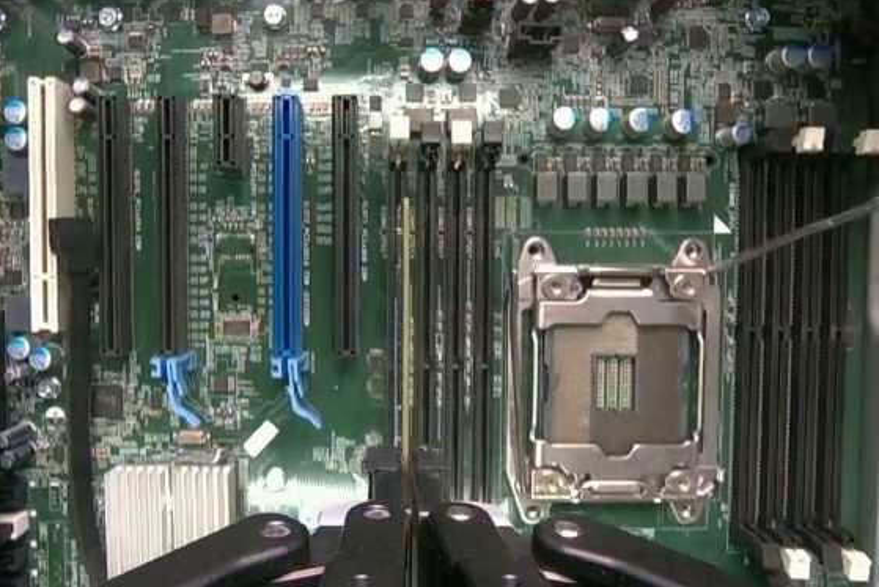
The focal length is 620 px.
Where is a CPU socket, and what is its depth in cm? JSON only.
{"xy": [615, 347], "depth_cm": 22.0}
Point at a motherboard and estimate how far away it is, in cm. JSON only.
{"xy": [412, 213], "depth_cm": 21.9}
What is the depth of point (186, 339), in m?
0.221
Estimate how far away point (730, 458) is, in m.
0.223
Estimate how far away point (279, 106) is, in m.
0.211
